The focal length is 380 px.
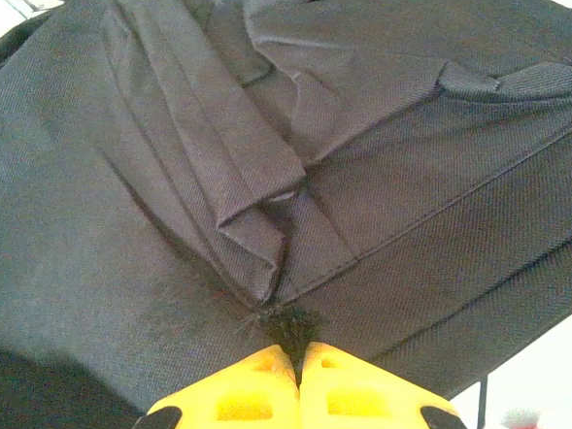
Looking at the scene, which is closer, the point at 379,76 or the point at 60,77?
the point at 379,76

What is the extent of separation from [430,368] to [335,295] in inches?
1.81

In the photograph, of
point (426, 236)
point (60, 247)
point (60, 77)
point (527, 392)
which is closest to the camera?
point (426, 236)

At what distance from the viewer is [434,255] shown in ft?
0.520

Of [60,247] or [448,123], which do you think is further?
[60,247]

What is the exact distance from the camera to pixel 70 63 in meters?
0.269

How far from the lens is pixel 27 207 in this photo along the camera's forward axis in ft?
0.783

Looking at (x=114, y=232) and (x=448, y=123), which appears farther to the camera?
(x=114, y=232)

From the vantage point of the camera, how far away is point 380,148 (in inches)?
7.47

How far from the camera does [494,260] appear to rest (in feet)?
0.496

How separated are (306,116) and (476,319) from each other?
127mm

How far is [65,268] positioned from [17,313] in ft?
0.114

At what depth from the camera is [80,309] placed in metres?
0.196

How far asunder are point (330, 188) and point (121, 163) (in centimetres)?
13.2

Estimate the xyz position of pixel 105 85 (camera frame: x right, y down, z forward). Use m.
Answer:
(-0.121, -0.086, 0.259)

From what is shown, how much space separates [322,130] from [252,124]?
0.124 feet

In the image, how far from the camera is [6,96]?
0.260 meters

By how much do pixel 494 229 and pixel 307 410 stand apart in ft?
0.423

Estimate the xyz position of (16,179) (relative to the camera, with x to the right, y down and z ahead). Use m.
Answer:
(-0.174, -0.023, 0.248)

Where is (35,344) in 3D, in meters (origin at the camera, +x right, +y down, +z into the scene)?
(-0.131, 0.068, 0.199)

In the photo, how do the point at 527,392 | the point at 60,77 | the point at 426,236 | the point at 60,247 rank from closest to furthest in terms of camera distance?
the point at 426,236, the point at 527,392, the point at 60,247, the point at 60,77

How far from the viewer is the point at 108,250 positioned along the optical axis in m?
0.208

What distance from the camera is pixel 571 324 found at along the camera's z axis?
19.2 cm
